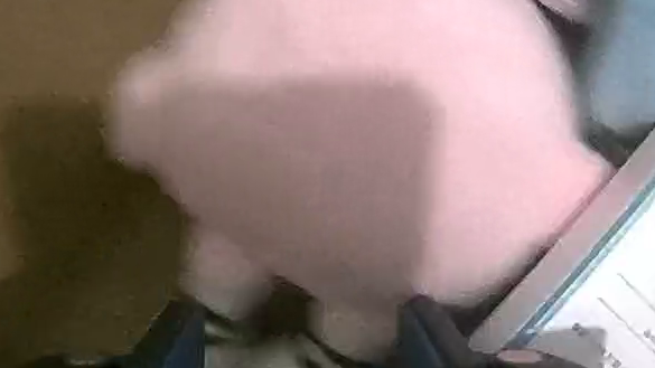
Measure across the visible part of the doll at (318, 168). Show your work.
Real size ≈ 9.0 cm
Endpoints: (189, 241), (556, 35)
Size in pixels = √((556 - 189)² + (241 - 35)²) = 421 px
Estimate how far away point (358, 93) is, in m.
0.15
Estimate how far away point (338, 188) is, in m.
0.15
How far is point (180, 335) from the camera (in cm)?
11.5
